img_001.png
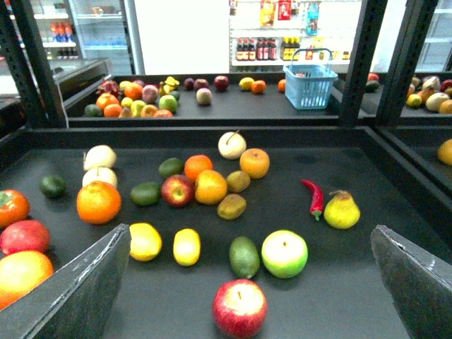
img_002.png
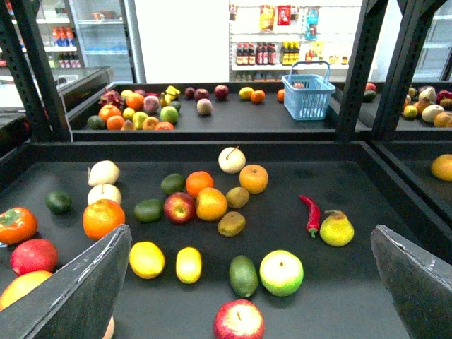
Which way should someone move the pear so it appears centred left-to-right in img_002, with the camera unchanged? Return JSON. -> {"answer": "left"}
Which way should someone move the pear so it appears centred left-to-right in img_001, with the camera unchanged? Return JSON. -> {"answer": "left"}
